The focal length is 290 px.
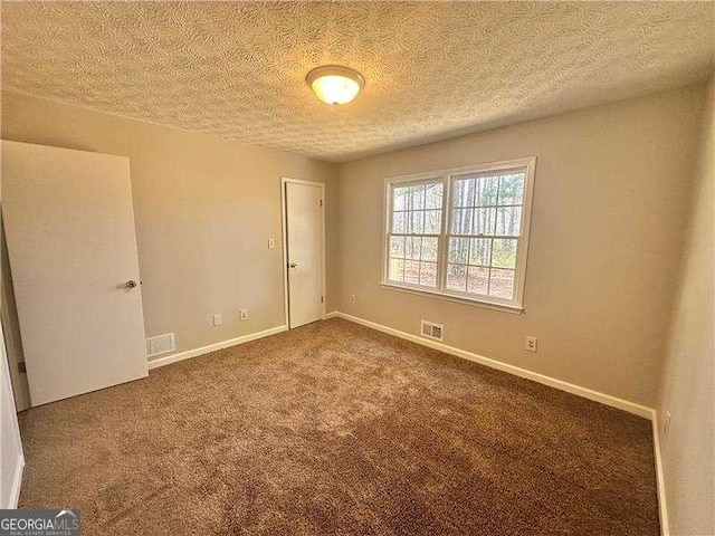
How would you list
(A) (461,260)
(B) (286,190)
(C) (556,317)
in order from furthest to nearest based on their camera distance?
(B) (286,190) → (A) (461,260) → (C) (556,317)

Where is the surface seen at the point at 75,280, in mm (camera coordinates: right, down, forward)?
(-2213, 101, 2270)

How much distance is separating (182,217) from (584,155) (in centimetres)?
357

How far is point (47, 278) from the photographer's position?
2158 millimetres

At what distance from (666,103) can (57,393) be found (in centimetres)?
485

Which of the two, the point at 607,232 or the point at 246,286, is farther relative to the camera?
the point at 246,286

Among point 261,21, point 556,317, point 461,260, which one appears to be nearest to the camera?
point 261,21

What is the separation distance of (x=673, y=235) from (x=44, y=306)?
14.8 feet

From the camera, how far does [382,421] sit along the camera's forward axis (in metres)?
2.06

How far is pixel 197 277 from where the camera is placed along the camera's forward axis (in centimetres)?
305

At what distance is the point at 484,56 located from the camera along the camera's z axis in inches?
62.1

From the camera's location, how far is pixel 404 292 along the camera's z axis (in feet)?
11.7

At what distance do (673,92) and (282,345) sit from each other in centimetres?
388

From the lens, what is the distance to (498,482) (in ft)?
5.11

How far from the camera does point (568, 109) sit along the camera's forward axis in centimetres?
224

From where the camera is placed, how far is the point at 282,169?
11.8 feet

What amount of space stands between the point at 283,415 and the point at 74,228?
215 centimetres

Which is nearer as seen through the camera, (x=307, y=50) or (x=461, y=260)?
(x=307, y=50)

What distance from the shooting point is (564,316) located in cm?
242

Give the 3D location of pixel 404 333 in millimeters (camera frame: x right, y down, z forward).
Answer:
(595, 819, 3623)

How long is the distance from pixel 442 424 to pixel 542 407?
33.2 inches

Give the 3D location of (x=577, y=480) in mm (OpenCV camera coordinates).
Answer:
(1190, 1154, 1568)

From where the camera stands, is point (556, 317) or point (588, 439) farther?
point (556, 317)
